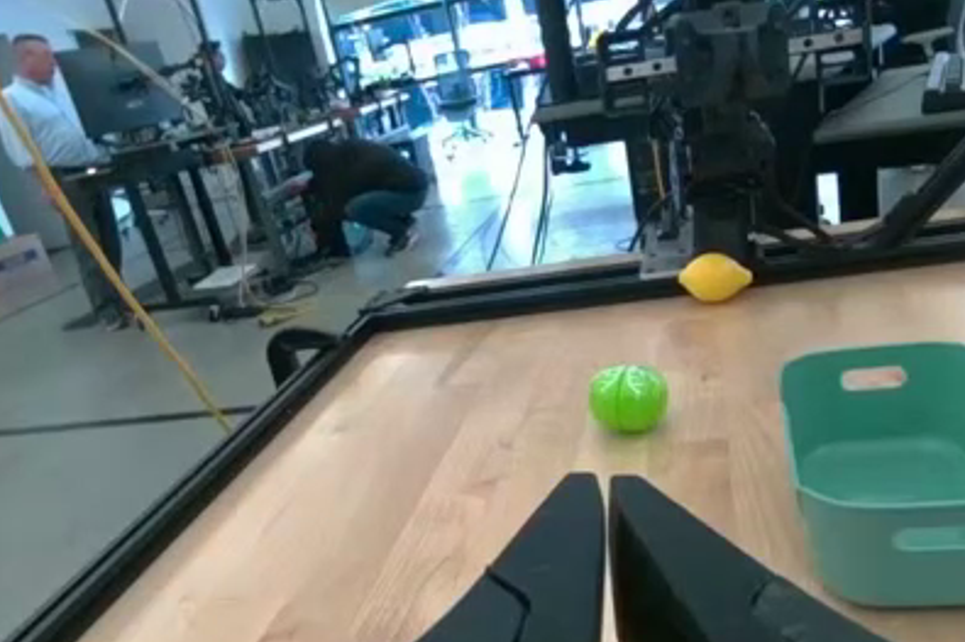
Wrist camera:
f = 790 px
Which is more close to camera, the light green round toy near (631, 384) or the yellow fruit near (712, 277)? The light green round toy.
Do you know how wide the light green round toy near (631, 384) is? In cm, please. 5 centimeters.
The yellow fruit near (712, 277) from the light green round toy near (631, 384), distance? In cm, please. 23 centimeters.
